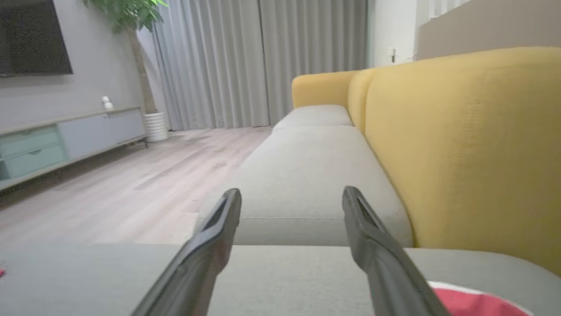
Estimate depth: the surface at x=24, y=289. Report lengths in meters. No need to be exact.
0.38 m, roughly.
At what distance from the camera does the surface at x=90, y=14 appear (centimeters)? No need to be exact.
About 278 cm.
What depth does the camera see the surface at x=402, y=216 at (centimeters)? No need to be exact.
It's about 59 cm away.
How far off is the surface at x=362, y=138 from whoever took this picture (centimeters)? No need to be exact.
The depth is 126 cm.
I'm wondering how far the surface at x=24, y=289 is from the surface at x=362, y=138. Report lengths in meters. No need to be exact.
~1.24 m
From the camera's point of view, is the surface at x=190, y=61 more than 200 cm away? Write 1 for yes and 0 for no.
1
